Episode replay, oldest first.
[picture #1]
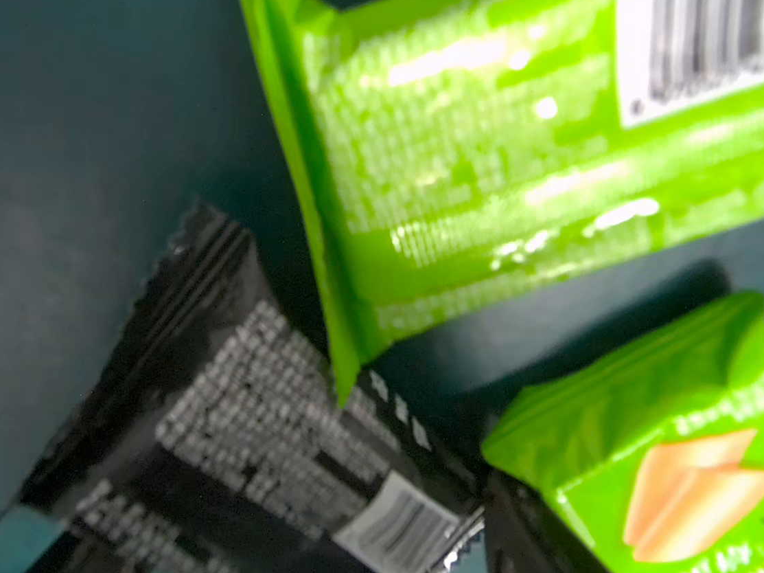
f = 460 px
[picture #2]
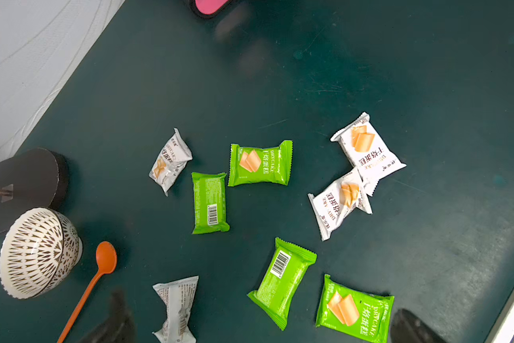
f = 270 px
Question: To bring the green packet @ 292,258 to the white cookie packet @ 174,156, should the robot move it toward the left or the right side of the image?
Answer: Left.

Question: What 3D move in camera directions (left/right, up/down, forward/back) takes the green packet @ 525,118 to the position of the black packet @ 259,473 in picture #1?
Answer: Left 3.2 cm; down 4.6 cm; forward 1.7 cm.

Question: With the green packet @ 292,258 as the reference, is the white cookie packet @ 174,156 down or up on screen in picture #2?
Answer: Up.

